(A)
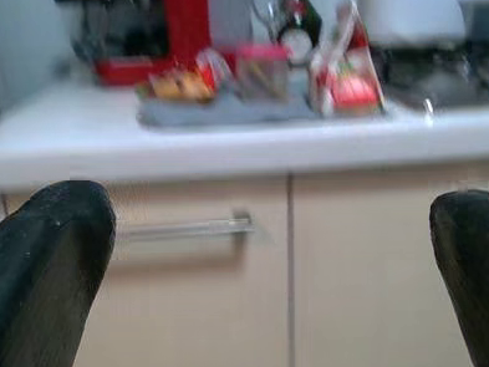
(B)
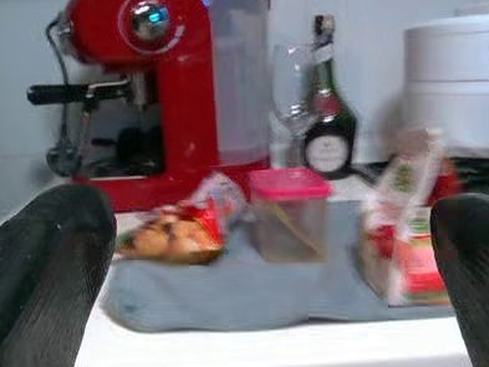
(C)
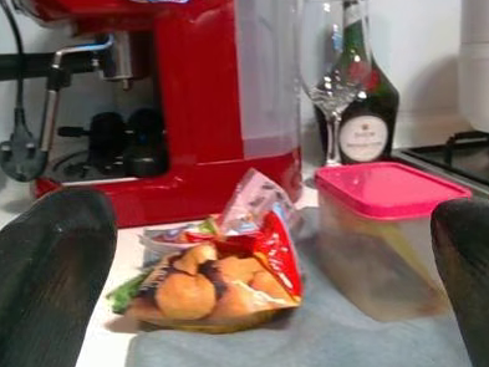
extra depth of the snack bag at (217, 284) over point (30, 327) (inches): 7.5
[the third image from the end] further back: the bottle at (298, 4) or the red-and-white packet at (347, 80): bottle
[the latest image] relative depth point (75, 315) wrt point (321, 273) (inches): -9.1
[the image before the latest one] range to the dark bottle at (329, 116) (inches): 28.3
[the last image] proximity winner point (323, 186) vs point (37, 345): point (37, 345)
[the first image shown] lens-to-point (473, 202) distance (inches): 3.7
